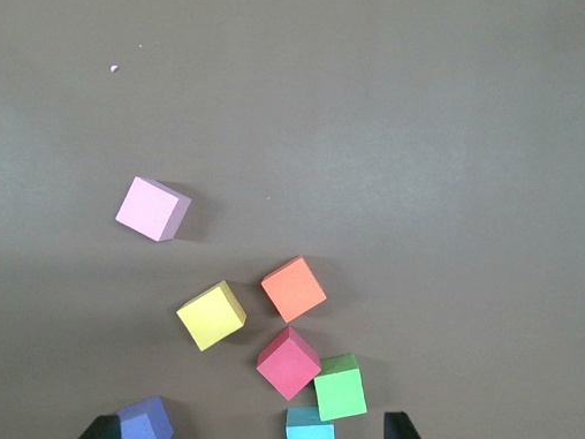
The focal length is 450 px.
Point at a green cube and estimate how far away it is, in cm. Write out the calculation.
Position in the image: (339, 384)
Opposite edges: (333, 358), (344, 416)
Apparent size = √((344 − 333)² + (416 − 358)²) = 59 px
Actual size ≈ 7.4 cm
Depth = focal length × actual size ÷ apparent size = 450 × 7.4 ÷ 59 = 56.4 cm
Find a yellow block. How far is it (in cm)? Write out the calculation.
Position in the image: (213, 315)
Opposite edges: (200, 295), (225, 335)
Apparent size = √((225 − 200)² + (335 − 295)²) = 47 px
Actual size ≈ 5.9 cm
Depth = focal length × actual size ÷ apparent size = 450 × 5.9 ÷ 47 = 56.5 cm
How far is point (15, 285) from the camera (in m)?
0.620
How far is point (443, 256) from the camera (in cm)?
59.7
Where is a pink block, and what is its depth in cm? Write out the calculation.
Position in the image: (154, 209)
Opposite edges: (125, 195), (180, 223)
Apparent size = √((180 − 125)² + (223 − 195)²) = 62 px
Actual size ≈ 7.5 cm
Depth = focal length × actual size ÷ apparent size = 450 × 7.5 ÷ 62 = 54.4 cm
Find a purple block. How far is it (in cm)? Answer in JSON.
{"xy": [146, 428], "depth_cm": 57.3}
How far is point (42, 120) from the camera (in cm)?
59.8
